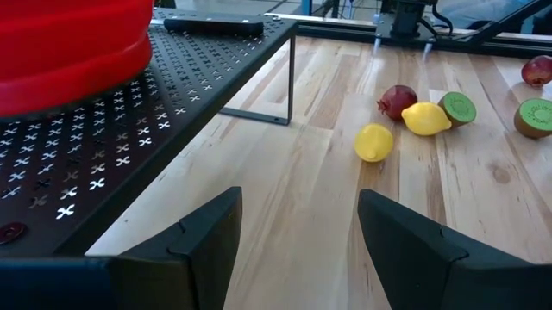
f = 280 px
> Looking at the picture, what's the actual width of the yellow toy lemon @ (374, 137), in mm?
44 mm
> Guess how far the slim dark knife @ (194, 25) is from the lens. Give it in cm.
28.2 cm
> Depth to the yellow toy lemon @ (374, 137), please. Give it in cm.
31.7 cm
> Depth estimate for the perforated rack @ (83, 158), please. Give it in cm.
13.7 cm
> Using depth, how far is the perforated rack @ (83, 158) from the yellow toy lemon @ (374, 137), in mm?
275 mm
